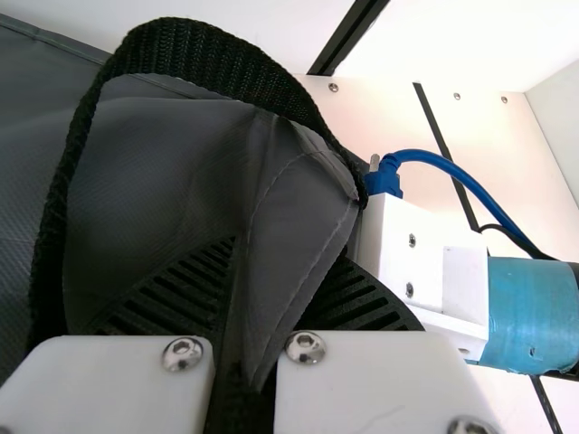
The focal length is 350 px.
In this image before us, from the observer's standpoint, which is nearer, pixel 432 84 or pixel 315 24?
pixel 315 24

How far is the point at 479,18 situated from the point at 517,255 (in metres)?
0.331

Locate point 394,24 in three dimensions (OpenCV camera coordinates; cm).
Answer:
(12.2, -21.7, 40.7)

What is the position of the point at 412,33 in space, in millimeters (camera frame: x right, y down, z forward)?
(152, -219, 432)

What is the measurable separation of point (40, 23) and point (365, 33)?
1.049 ft

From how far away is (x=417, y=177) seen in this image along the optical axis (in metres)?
0.472

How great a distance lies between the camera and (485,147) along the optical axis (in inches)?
22.42

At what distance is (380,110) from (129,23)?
319 mm

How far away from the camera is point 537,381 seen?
1.474 ft

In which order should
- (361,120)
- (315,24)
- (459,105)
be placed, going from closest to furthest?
(315,24) < (361,120) < (459,105)

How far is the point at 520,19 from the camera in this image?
1.533ft

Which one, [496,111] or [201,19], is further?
[496,111]

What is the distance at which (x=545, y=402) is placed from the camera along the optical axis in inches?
17.37

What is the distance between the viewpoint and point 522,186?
0.581 m

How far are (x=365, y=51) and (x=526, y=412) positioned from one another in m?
0.483

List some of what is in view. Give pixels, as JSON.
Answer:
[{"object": "blue cable", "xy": [443, 162]}, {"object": "wide black handle", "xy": [213, 53]}]

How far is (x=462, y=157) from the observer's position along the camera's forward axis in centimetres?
53.2

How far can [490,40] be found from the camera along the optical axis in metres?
0.492
